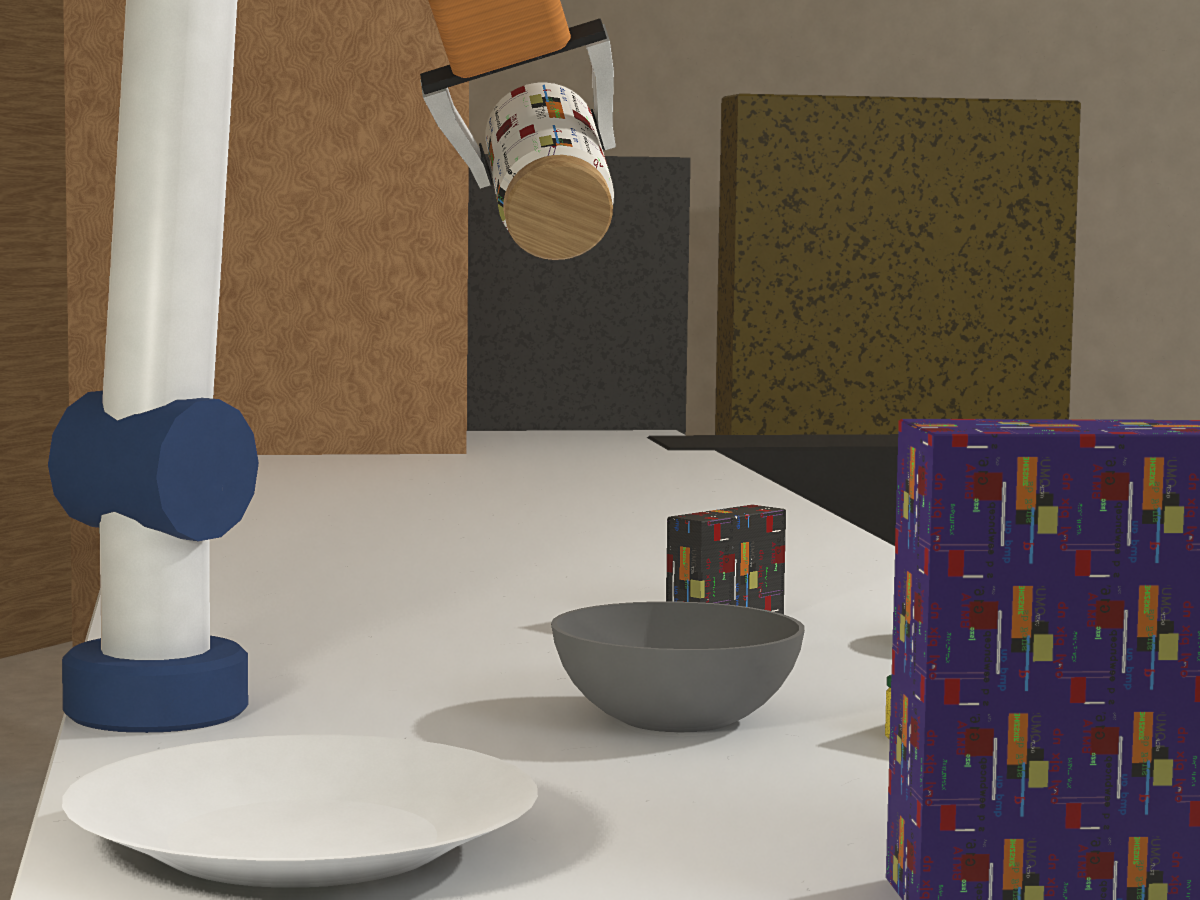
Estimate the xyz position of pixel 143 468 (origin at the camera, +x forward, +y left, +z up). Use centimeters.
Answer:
(115.4, 23.4, -0.9)

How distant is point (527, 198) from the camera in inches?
55.64

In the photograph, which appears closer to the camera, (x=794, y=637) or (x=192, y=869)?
(x=192, y=869)

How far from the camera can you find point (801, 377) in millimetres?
3722

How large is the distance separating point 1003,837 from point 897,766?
56 mm

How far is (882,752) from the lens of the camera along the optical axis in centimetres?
115.2

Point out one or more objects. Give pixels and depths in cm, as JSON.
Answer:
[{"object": "plate", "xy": [300, 806], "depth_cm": 102.2}, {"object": "bowl", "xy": [677, 674], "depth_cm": 114.9}]

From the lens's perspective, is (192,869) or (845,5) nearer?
(192,869)

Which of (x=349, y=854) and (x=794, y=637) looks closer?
(x=349, y=854)

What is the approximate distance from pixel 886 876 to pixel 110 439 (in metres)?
0.477

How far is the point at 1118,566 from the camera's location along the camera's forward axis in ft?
2.864

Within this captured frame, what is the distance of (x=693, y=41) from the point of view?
4986 mm

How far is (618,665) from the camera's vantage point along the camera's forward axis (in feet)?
3.792

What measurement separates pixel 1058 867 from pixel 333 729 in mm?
440

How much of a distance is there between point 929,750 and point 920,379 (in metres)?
2.921

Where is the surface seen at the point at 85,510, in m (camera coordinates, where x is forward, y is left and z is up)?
(1.195, 0.273, -0.032)

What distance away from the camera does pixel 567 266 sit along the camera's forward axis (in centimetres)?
265.2

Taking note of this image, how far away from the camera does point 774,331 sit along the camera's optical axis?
3.706 metres
